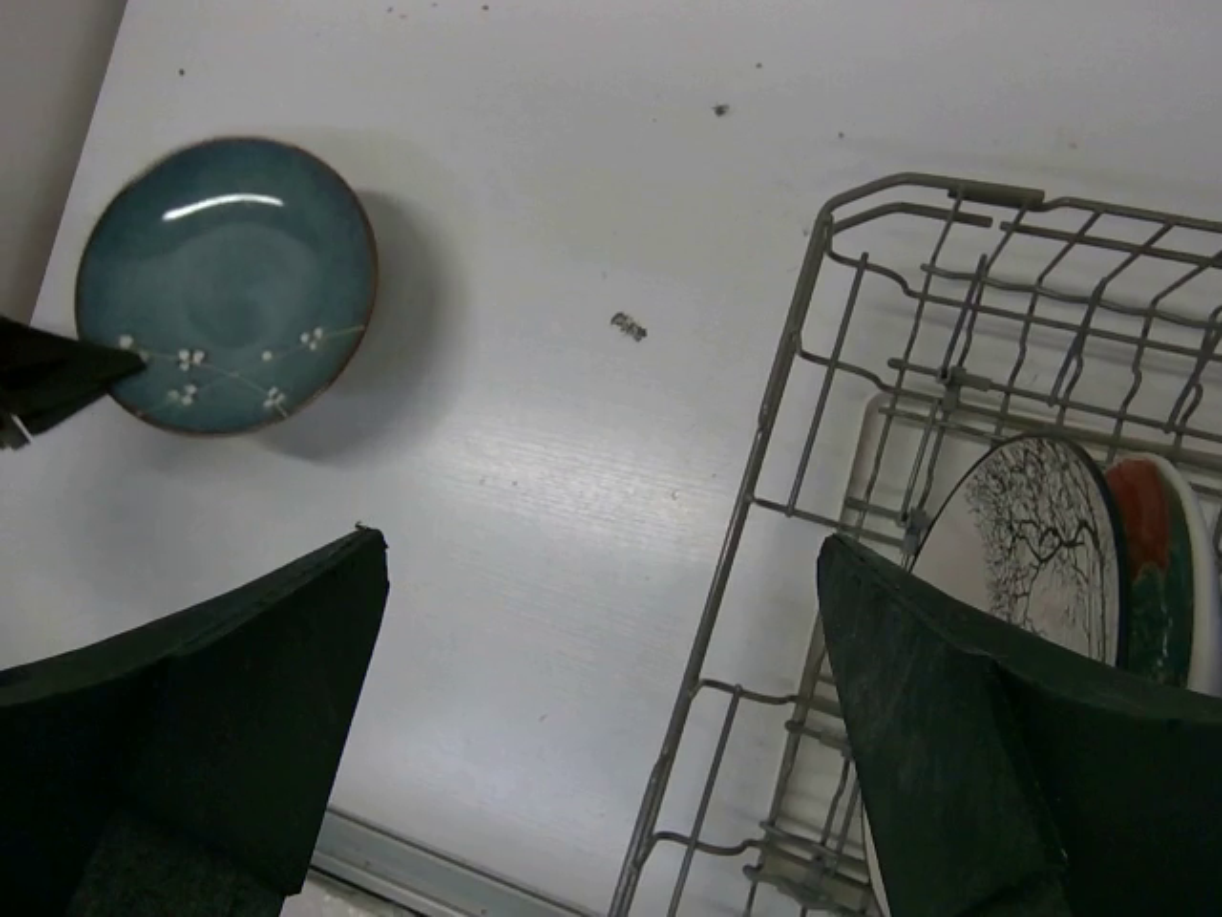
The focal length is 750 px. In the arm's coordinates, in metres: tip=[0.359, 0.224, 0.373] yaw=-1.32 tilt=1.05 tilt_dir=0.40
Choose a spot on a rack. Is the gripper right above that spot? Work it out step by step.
Rack: at (995, 314)
Spot straight below the gripper: (760, 568)
Offset right in the picture ≈ 0.140 m
Offset up in the picture ≈ 0.142 m
Picture right, in the arm's axes = (cos(yaw), sin(yaw)) = (cos(-1.32), sin(-1.32)) = (0.248, -0.969)
Picture up, in the arm's axes = (-sin(yaw), cos(yaw)) = (0.969, 0.248)
Move = offset right × picture right + offset up × picture up = 0.140 × (0.248, -0.969) + 0.142 × (0.969, 0.248) = (0.172, -0.100) m
New position = tip + move = (0.359, 0.224) + (0.172, -0.100) = (0.531, 0.124) m
Distance to move = √(0.172² + (-0.100)²) = 0.199 m
Lined up (within 0.02 m)? 0.199 ≥ 0.02, so no
